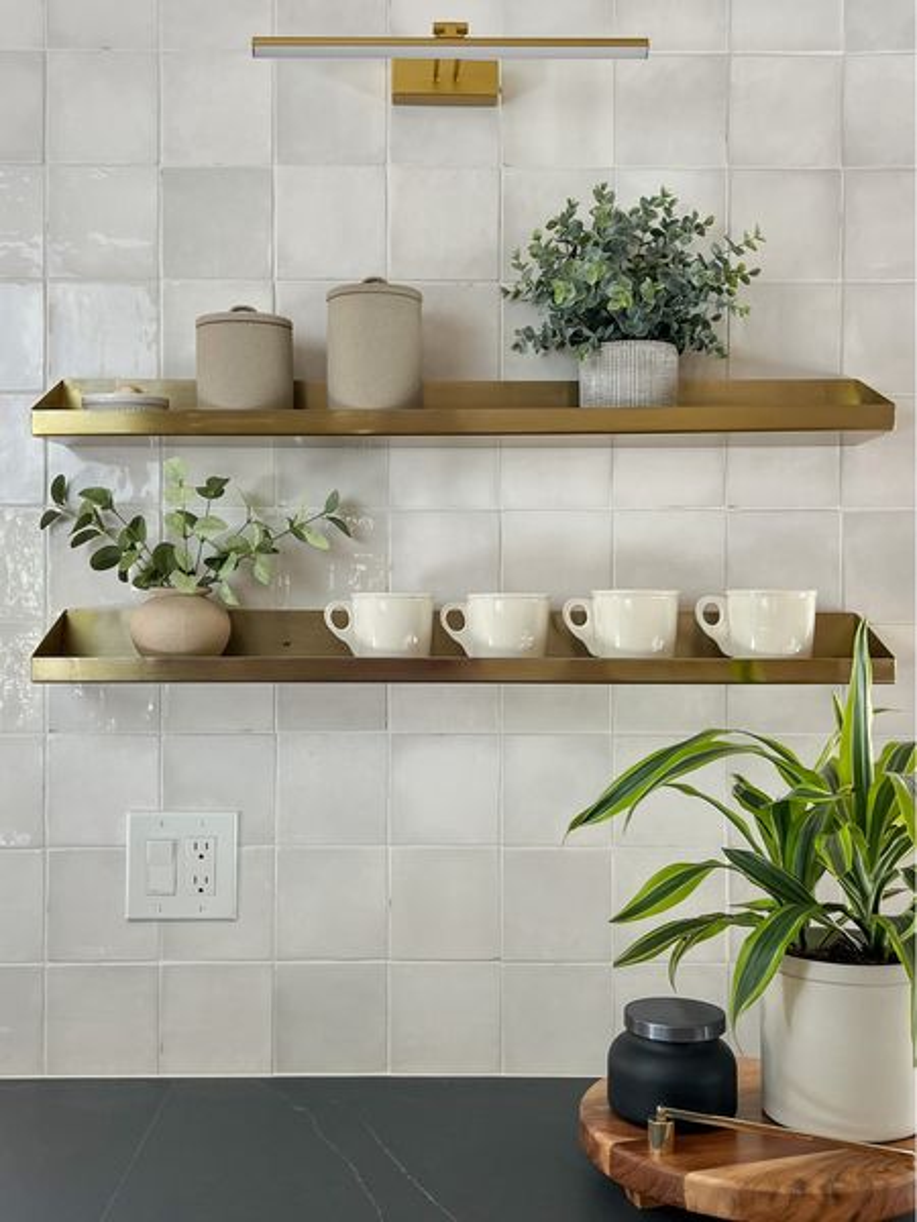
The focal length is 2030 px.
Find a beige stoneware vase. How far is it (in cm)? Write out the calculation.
Location: (180, 626)
Edge pixels: (129, 626), (231, 626)
Apparent size = 231 − 129 = 102 px
Real size ≈ 9.9 cm
Distance from the camera = focal length × real size ÷ apparent size = 2030 × 9.9 ÷ 102 = 197.0 cm
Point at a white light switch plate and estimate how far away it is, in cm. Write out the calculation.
Location: (182, 864)
Edge pixels: (127, 901), (237, 827)
Apparent size = √((237 − 127)² + (901 − 827)²) = 133 px
Real size ≈ 13.5 cm
Distance from the camera = focal length × real size ÷ apparent size = 2030 × 13.5 ÷ 133 = 206.1 cm
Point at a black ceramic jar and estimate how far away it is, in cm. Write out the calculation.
Location: (671, 1060)
Edge pixels: (608, 1070), (730, 1051)
Apparent size = √((730 − 608)² + (1070 − 1051)²) = 123 px
Real size ≈ 10.7 cm
Distance from the camera = focal length × real size ÷ apparent size = 2030 × 10.7 ÷ 123 = 176.6 cm
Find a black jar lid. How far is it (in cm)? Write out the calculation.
Location: (675, 1019)
Edge pixels: (624, 1017), (724, 1023)
Apparent size = √((724 − 624)² + (1023 − 1017)²) = 100 px
Real size ≈ 8.7 cm
Distance from the camera = focal length × real size ÷ apparent size = 2030 × 8.7 ÷ 100 = 176.6 cm
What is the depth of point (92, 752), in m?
2.086
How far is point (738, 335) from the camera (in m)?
2.087
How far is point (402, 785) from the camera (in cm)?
208.7
